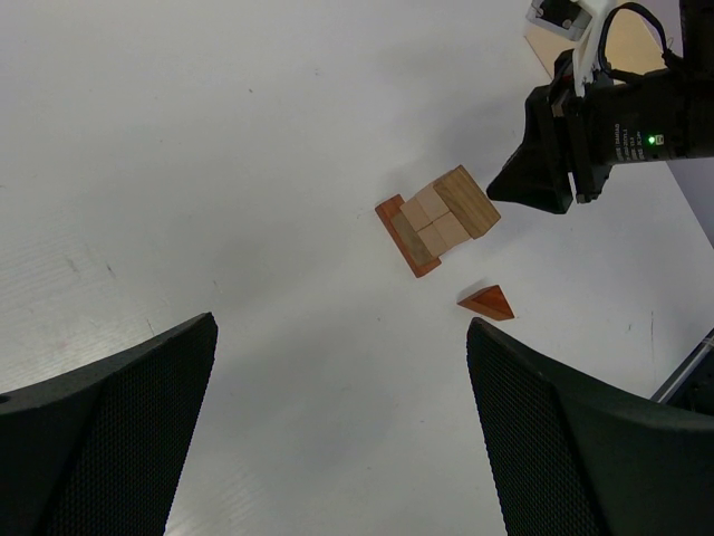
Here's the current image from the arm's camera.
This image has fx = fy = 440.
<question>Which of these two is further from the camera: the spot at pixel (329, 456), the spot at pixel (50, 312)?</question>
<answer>The spot at pixel (329, 456) lies farther out.</answer>
